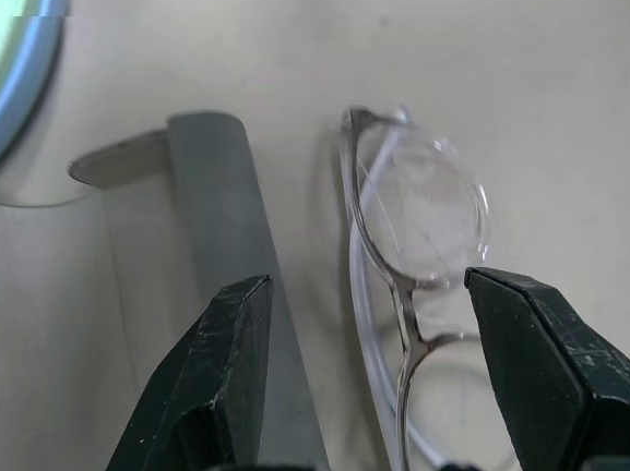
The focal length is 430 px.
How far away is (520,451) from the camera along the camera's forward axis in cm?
7.7

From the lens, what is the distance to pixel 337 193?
130 mm

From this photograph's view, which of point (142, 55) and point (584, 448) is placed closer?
point (584, 448)

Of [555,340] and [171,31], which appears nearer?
[555,340]

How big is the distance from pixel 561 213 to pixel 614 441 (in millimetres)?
79

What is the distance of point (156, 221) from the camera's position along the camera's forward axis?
0.442 feet

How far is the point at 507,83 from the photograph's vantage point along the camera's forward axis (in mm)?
133

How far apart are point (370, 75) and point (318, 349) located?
0.086 meters

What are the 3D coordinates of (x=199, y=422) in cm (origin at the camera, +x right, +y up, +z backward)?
(-1.6, -2.7, -6.1)

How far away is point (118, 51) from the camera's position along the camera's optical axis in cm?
14.9

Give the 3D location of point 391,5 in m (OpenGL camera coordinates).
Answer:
(0.025, 0.076, -0.141)

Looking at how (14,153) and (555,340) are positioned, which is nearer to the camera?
(555,340)

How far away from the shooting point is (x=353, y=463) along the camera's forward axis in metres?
0.114

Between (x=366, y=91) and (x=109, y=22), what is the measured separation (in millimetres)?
94

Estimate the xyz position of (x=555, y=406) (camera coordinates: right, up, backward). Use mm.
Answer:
(37, -27, -65)

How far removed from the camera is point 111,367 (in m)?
0.129

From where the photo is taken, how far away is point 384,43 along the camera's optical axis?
138mm

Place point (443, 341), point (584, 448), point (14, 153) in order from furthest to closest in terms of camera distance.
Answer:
point (14, 153) > point (443, 341) > point (584, 448)

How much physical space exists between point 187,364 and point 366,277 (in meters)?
0.066

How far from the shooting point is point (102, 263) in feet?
0.441

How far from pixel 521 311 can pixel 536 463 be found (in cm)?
2.6

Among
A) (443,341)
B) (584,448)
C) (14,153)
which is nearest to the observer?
(584,448)

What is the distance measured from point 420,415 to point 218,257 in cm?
6.9
